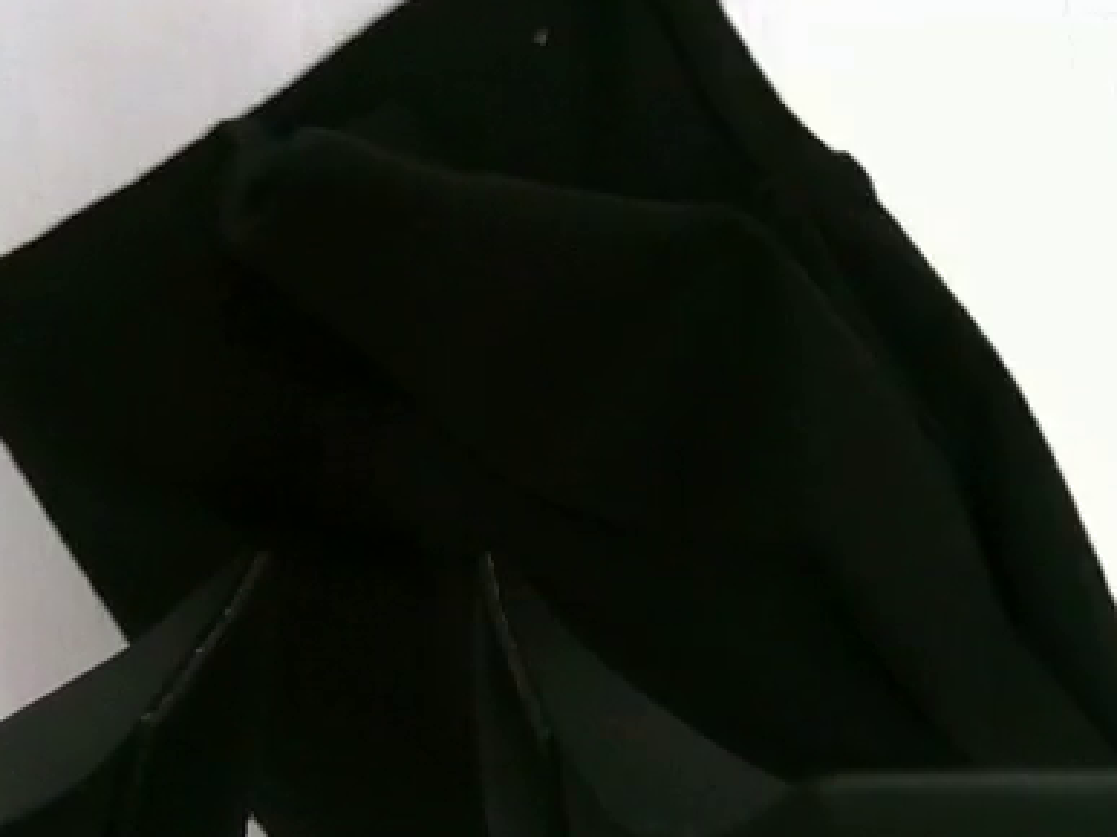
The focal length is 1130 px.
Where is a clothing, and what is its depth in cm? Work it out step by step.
Location: (258, 367)
Edge pixels: (278, 706), (943, 288)
Apparent size = √((943 - 278)² + (706 - 288)²) = 785 px
True size ≈ 13.5 cm
Distance = focal length · true size / apparent size = 1130 · 13.5 / 785 = 19.4 cm
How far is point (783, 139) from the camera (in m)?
0.18
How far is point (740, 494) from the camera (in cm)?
18.4
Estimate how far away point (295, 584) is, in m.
0.21
